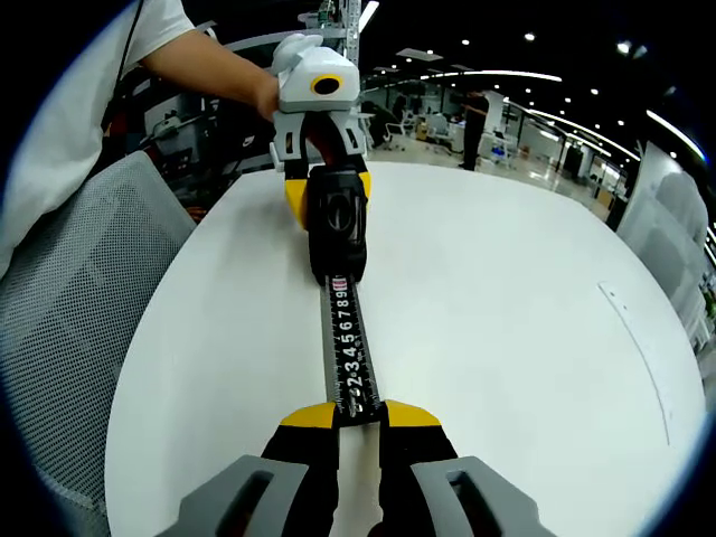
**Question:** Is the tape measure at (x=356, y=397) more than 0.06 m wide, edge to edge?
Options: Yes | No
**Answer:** No

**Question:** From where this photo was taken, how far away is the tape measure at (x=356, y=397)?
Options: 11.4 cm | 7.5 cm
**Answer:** 11.4 cm

